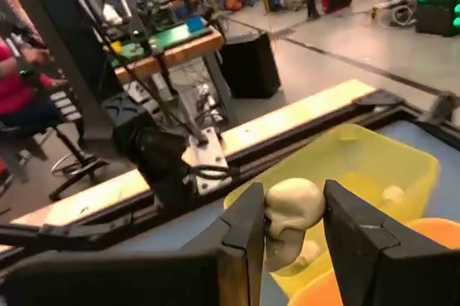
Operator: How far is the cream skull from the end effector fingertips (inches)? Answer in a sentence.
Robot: The gap is 0.6 in.
